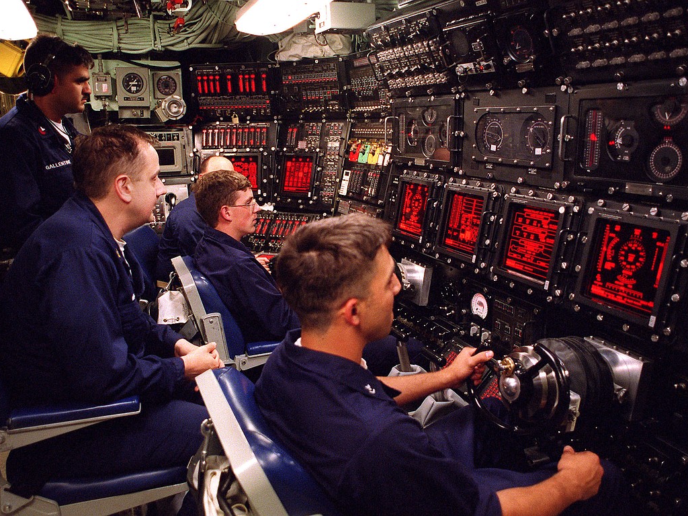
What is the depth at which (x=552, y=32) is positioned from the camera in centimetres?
214

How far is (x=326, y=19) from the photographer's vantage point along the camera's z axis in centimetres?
388

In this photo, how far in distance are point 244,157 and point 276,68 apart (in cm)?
89

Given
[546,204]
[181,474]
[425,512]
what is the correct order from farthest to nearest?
[546,204]
[181,474]
[425,512]

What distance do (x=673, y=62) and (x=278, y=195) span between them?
12.4 feet

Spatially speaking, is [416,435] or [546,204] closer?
[416,435]

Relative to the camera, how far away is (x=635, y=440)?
1933 millimetres

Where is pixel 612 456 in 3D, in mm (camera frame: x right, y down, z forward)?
(1001, 741, 2013)

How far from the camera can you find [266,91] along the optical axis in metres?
5.06

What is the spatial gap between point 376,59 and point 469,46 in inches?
38.0

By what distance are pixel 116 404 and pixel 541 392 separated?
1.38 m

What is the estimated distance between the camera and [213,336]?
94.3 inches

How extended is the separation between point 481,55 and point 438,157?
26.2 inches

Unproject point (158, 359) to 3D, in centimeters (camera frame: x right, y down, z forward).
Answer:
(-68, 37, 200)

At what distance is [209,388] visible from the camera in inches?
50.8

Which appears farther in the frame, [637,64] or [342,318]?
[637,64]

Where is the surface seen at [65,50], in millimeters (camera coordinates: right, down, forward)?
(-1357, -1010, 2691)

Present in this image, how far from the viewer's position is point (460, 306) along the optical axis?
2.92m

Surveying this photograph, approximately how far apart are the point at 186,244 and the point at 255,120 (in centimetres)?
213

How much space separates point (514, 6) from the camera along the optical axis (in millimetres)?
2270

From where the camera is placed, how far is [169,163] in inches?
209

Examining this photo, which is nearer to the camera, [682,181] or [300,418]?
[300,418]

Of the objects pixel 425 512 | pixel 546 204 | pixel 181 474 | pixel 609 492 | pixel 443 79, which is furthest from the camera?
pixel 443 79
